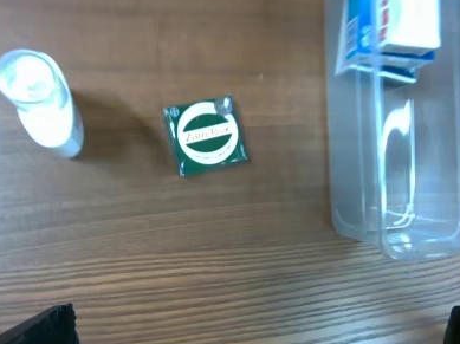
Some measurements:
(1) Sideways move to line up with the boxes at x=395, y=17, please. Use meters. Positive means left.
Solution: -0.116
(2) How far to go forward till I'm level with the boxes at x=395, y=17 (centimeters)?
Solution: 29.8
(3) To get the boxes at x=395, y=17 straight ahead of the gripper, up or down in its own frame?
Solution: up
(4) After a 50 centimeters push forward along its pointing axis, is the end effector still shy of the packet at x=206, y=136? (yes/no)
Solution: no
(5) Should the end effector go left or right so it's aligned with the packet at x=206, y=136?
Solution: left
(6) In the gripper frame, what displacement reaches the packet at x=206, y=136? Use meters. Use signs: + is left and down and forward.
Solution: [0.052, 0.039, 0.265]
